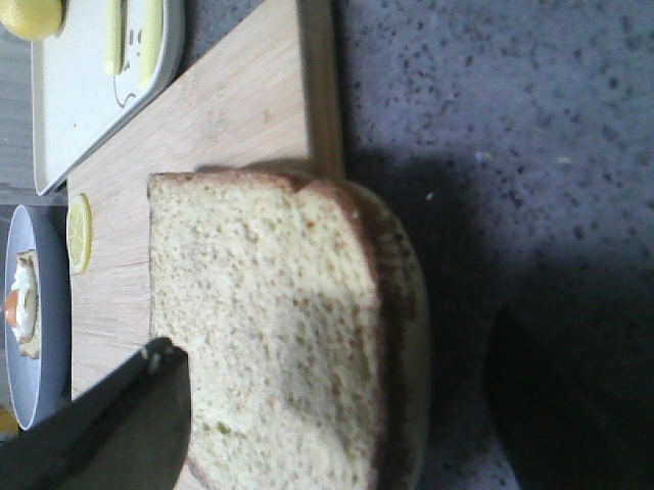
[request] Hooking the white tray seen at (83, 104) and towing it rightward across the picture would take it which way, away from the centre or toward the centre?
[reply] Toward the centre
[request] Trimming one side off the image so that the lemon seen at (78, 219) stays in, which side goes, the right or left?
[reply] Right
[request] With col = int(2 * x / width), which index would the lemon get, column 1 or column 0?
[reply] Column 0
